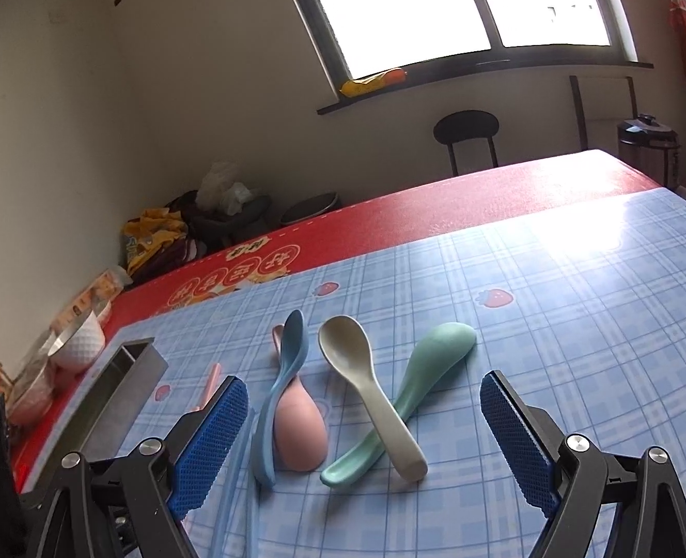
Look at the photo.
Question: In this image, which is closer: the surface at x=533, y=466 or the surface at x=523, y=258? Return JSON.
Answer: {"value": "surface at x=533, y=466"}

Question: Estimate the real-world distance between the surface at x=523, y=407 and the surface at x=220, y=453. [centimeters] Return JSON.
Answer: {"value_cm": 9.6}

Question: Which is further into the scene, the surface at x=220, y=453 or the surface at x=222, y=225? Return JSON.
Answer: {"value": "surface at x=222, y=225"}

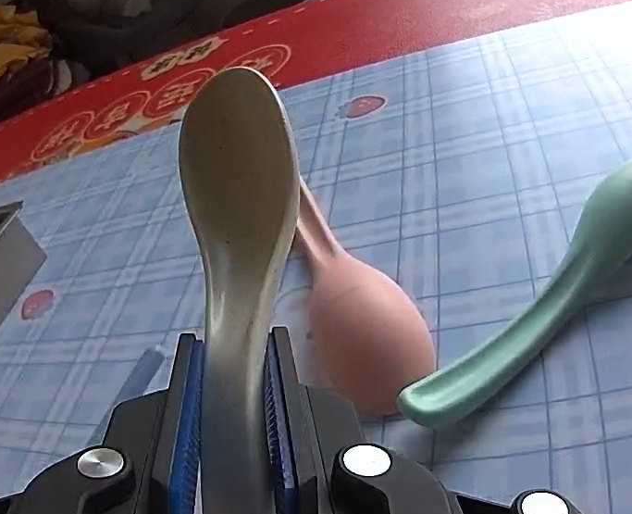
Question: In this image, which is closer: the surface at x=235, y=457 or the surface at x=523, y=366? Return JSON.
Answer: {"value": "surface at x=235, y=457"}

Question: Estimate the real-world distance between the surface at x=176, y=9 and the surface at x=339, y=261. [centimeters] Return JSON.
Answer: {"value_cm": 102.1}

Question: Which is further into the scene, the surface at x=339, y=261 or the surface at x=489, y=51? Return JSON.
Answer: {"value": "surface at x=489, y=51"}

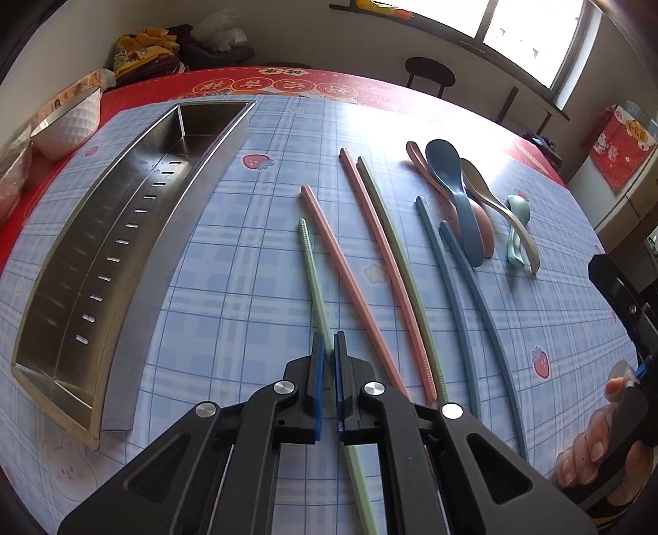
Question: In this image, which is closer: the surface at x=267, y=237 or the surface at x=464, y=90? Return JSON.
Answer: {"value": "surface at x=267, y=237"}

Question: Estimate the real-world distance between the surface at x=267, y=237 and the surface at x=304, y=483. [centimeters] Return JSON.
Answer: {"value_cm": 14.9}

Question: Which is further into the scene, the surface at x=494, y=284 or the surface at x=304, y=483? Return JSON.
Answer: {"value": "surface at x=494, y=284"}

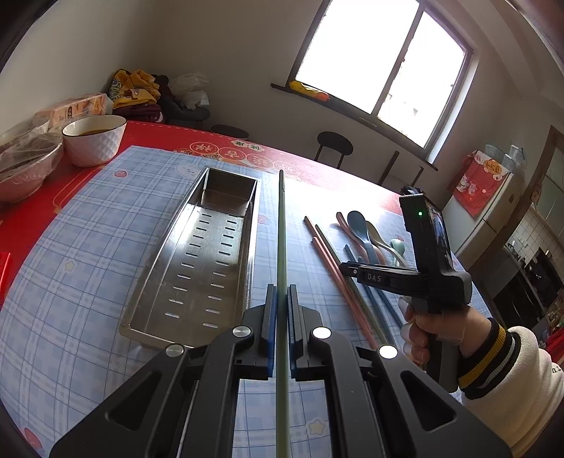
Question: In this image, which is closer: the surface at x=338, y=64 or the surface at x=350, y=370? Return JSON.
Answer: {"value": "surface at x=350, y=370"}

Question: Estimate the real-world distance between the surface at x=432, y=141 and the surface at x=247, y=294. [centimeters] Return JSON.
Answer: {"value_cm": 210.8}

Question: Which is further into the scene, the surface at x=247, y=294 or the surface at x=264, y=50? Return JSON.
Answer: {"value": "surface at x=264, y=50"}

